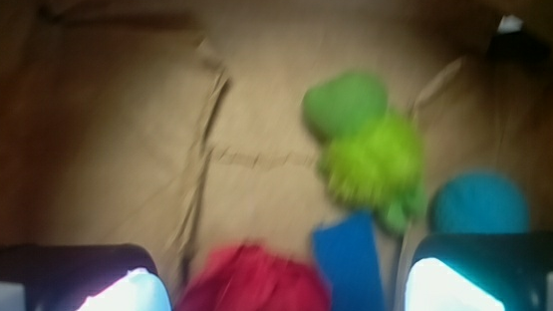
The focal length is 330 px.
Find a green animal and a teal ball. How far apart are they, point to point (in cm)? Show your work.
Green animal: pixel (369, 148), depth ≈ 13.9 cm
Teal ball: pixel (478, 204), depth ≈ 13.9 cm
Gap in the image plane ≈ 5.5 cm
Depth gap = 13.9 - 13.9 = 0.0 cm
Distance = √(gap in the image plane² + depth gap²) = √(5.5² + 0.0²) = 5.5 cm
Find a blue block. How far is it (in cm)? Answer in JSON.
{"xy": [353, 297], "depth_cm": 14.2}
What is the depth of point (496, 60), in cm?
16.8
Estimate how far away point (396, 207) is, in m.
0.15
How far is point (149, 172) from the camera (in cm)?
16.2
